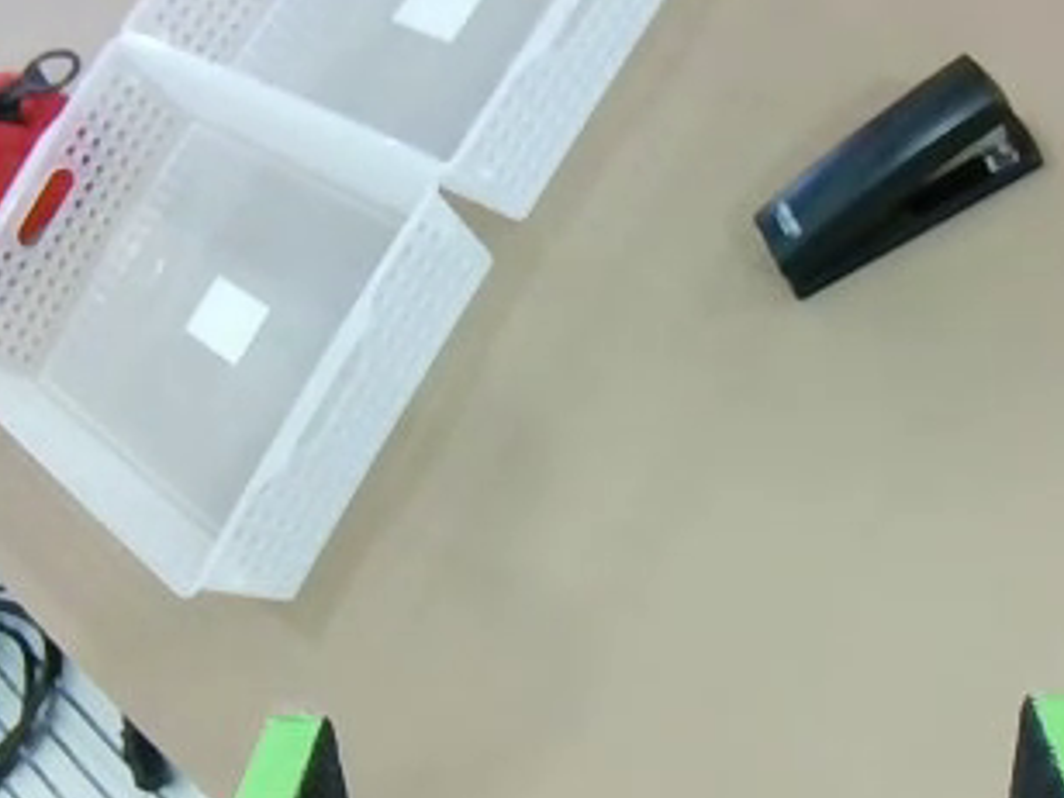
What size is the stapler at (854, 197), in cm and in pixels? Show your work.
Physical span ≈ 11.1 cm
Edges: (769, 249), (1009, 105)
Apparent span = √((1009 − 769)² + (249 − 105)²) = 280 px
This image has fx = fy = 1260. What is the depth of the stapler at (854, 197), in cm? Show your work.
Distance from the camera = focal length × physical span / apparent span = 1260 × 11.1 / 280 = 50.0 cm
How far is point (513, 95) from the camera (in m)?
0.541
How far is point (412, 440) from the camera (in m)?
0.580
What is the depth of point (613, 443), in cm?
53.8
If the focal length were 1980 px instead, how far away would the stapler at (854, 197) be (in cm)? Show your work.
Distance from the camera = focal length × physical span / apparent span = 1980 × 11.1 / 280 = 78.5 cm
